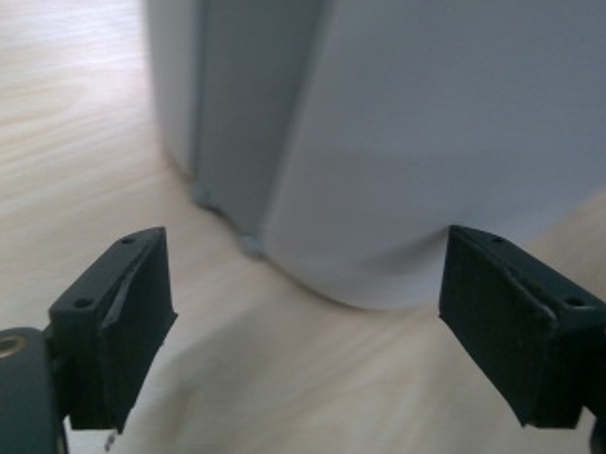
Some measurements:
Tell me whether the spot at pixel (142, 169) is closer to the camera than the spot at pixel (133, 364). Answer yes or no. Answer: No
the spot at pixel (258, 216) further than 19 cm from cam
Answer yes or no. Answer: No
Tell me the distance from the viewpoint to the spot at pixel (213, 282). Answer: 15.2 cm
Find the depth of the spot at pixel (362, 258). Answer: 11.7 cm
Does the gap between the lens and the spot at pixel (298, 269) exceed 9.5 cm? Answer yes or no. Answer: Yes
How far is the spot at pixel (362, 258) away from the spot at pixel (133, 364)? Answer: 6.7 cm
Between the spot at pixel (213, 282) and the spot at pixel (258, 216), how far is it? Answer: 3.9 cm
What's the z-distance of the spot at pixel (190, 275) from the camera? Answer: 15.1 cm
